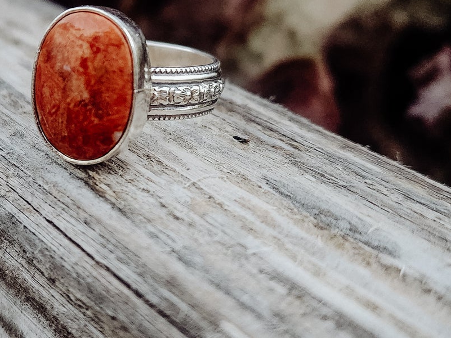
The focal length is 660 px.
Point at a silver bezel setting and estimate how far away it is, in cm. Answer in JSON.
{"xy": [137, 80], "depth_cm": 7.9}
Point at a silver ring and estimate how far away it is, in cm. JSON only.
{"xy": [112, 84], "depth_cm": 7.9}
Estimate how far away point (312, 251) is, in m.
0.065
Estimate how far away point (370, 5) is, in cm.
10.0
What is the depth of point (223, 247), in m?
0.065
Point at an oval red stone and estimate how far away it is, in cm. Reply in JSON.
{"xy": [84, 85], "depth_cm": 7.9}
